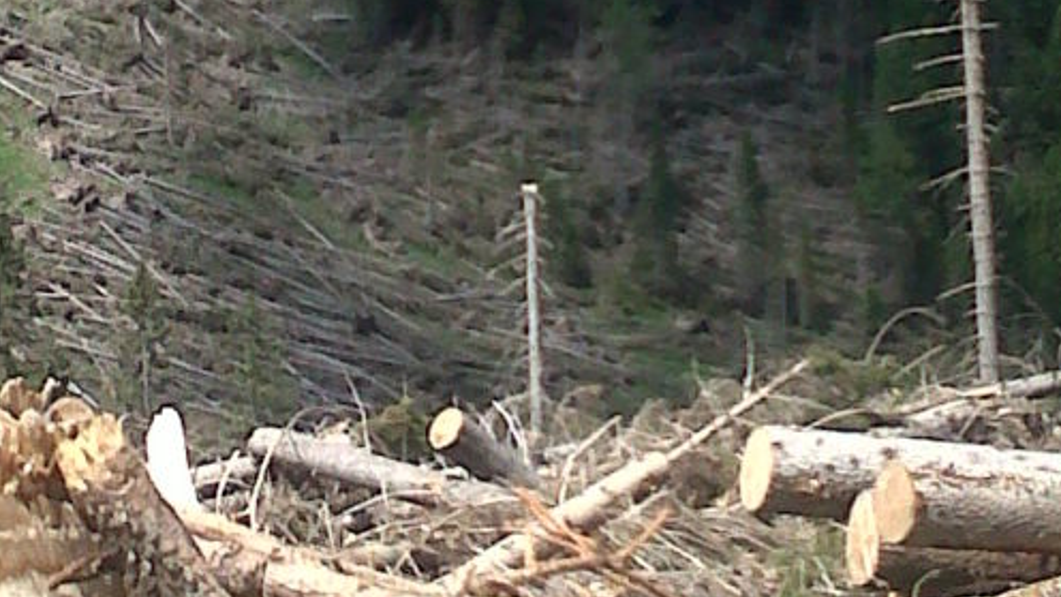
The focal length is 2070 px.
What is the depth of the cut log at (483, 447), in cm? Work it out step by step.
Edges: (435, 415), (535, 489)
Actual size ≈ 43.2 cm
Size in the image = √((535 - 435)² + (489 - 415)²) = 124 px
Depth = focal length · actual size / size in the image = 2070 · 43.2 / 124 = 721.2 cm
